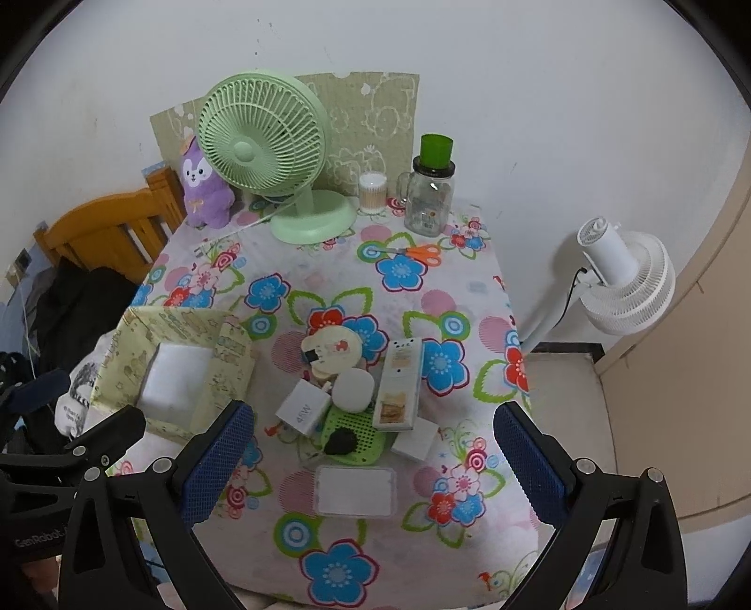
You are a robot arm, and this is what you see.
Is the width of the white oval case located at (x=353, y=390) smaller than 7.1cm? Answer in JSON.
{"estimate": true}

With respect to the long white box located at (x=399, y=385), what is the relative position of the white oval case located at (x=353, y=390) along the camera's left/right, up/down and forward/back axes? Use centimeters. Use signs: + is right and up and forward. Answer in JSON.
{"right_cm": -5.3, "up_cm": -0.8, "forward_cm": 0.9}

